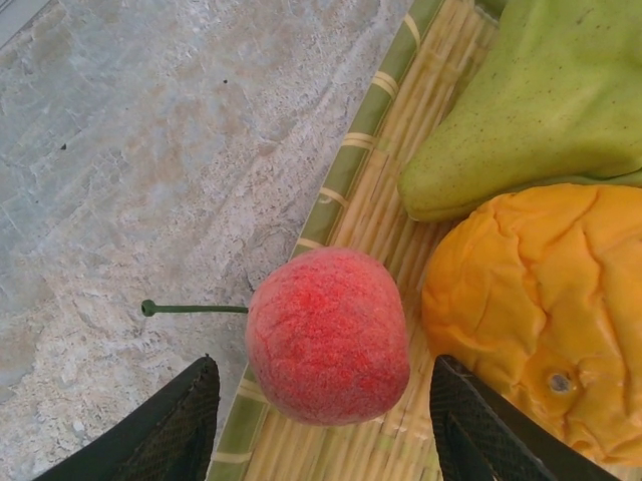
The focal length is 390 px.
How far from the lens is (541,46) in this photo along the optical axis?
3.46 inches

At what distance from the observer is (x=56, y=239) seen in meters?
0.118

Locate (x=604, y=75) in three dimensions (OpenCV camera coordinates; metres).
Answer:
(0.060, -0.035, 0.081)

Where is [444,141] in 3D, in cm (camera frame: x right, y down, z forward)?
(3.2, -2.6, 10.1)

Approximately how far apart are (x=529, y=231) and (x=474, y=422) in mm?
38

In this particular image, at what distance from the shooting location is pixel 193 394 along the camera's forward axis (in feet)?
0.255

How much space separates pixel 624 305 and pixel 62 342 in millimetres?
139

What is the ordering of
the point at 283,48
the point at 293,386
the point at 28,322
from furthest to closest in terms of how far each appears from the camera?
the point at 283,48
the point at 28,322
the point at 293,386

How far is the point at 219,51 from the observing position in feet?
0.437

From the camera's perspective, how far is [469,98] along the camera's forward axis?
102mm

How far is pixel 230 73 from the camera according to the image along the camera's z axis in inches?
5.22

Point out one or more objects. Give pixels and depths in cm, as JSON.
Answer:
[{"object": "orange fruit", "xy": [542, 321], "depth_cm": 7.6}, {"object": "red fruit", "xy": [326, 336], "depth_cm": 7.7}, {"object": "woven mat", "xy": [371, 170], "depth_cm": 12.3}, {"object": "yellow-green fruit", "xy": [542, 110], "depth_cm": 8.8}]

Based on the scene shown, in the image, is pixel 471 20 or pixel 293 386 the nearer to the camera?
pixel 293 386

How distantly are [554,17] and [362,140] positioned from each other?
5.5 cm

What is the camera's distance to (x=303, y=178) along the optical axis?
13.2cm

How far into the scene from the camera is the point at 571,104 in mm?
86

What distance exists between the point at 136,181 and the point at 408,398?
4.27 inches

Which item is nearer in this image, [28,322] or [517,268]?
[517,268]
